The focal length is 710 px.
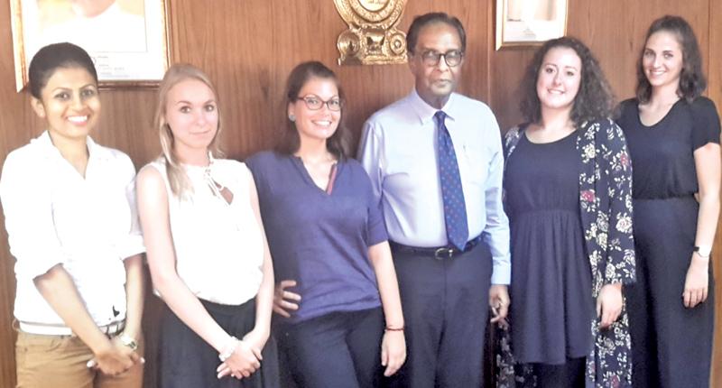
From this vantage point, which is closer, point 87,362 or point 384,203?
point 87,362

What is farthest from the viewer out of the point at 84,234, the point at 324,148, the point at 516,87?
the point at 516,87

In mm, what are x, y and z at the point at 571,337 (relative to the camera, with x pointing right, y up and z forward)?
(699, -475, 2354)

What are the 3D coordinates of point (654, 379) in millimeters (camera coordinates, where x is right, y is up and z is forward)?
(1086, -686, 2623)

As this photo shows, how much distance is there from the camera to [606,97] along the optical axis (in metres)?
2.35

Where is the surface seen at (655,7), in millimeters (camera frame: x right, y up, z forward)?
(1256, 794, 3023)

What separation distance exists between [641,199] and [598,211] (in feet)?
0.96

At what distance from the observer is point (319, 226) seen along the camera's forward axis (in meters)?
2.00

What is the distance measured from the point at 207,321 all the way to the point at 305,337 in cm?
33

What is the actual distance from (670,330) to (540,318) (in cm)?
53

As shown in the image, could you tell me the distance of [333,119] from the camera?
6.72ft

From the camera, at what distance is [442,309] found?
7.26 ft

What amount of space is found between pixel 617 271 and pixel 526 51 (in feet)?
3.28

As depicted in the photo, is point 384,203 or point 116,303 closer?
point 116,303

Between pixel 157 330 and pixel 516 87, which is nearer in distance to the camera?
pixel 157 330

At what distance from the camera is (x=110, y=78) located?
81.8 inches

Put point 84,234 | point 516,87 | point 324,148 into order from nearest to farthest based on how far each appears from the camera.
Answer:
point 84,234, point 324,148, point 516,87

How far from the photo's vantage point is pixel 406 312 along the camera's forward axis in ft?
7.33

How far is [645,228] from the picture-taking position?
249 centimetres

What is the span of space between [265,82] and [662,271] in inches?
60.1

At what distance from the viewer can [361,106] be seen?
255 cm

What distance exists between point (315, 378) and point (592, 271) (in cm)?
99

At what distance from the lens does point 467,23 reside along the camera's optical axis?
8.91 ft
